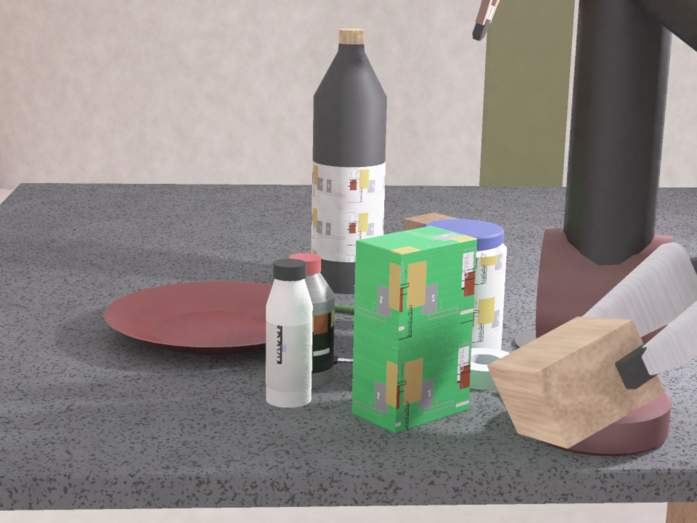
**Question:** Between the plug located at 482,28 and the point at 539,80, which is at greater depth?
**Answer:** the point at 539,80

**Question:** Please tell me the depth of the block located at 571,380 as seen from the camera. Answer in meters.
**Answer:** 0.50 m

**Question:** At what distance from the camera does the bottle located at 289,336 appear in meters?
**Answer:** 1.09 m

